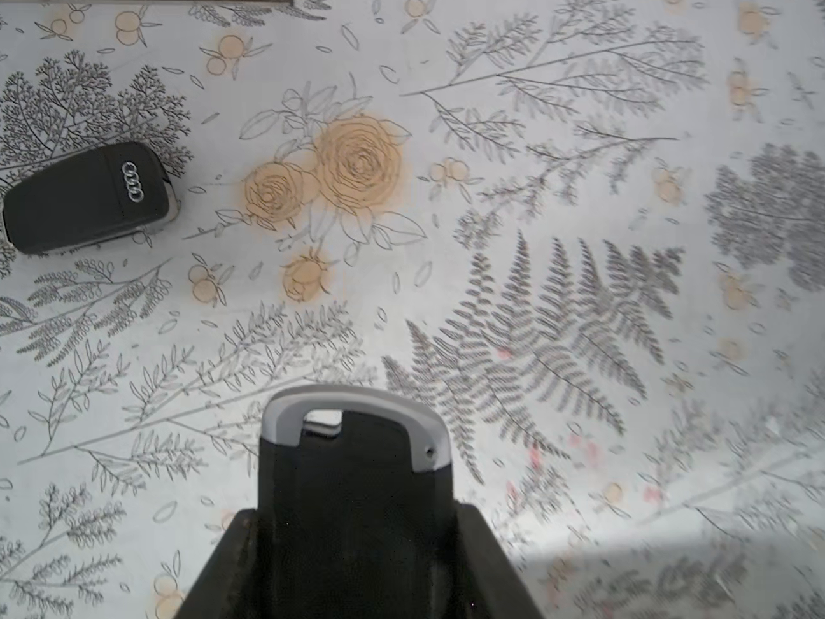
| the Audi fob at column 103, row 195 actual length | 68 mm |
